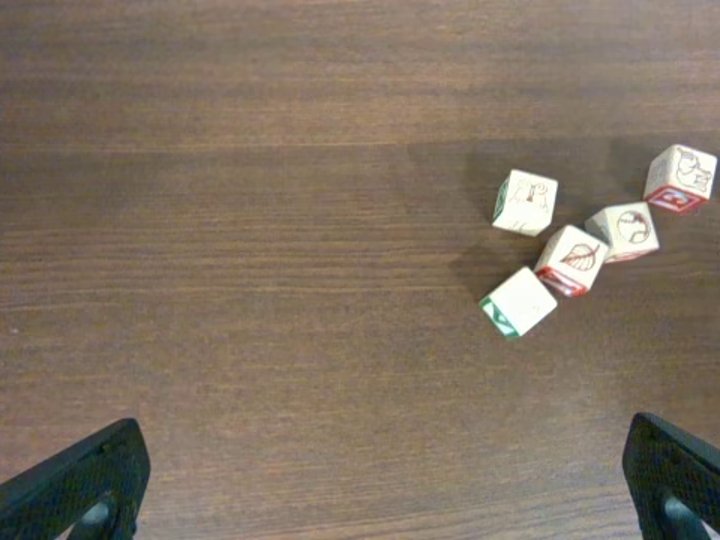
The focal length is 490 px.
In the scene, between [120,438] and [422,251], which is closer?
[120,438]

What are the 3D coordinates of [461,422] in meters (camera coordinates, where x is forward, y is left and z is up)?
(0.298, -0.063, -0.094)

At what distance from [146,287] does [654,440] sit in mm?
306

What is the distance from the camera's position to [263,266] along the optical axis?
0.32 metres

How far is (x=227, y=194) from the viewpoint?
0.34 m

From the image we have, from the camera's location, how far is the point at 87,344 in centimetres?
31.5

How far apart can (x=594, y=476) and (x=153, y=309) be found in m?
0.29

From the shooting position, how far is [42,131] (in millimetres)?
351

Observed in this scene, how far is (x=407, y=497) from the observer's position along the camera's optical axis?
28.9cm

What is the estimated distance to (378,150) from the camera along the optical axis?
1.123 ft

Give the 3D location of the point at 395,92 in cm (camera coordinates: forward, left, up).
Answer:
(35.3, -2.6, 12.9)

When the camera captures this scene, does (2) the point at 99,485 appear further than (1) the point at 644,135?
No

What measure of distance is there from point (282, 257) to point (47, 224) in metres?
0.16

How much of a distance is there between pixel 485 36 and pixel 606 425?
0.29 meters

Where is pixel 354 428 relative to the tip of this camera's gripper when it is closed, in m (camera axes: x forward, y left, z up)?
(0.204, 0.008, -0.063)

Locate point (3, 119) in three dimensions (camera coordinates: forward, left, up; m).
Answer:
(0.354, 0.249, 0.106)

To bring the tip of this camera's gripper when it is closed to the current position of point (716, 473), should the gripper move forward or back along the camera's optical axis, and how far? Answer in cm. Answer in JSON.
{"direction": "back", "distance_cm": 2.6}

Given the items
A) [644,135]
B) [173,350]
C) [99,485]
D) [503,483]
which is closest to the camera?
[99,485]

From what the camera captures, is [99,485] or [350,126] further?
[350,126]

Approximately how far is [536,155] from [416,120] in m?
0.09

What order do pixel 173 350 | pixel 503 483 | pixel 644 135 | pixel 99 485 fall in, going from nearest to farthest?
pixel 99 485
pixel 503 483
pixel 173 350
pixel 644 135

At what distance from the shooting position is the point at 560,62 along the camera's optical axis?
0.36 m

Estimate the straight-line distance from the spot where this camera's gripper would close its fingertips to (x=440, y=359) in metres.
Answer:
0.22

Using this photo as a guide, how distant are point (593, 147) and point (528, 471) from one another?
0.744ft

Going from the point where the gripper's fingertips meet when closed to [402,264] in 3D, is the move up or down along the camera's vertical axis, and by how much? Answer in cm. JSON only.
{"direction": "up", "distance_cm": 3.7}

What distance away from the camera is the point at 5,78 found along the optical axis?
0.36m

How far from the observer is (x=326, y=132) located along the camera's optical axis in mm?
346
